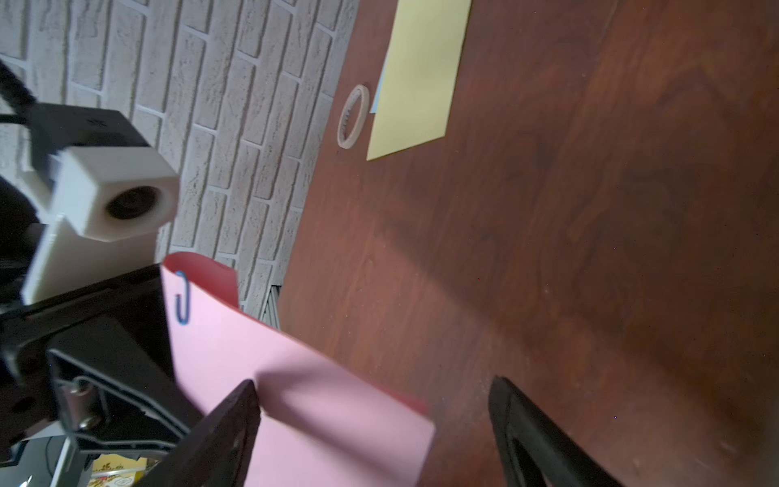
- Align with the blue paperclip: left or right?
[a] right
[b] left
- [b]
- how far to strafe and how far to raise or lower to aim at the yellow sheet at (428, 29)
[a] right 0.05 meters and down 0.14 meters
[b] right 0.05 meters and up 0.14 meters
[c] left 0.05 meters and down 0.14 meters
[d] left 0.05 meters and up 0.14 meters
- [b]
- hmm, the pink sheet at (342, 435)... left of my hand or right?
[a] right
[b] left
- [b]
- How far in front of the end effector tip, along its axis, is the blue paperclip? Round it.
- 0.02 meters
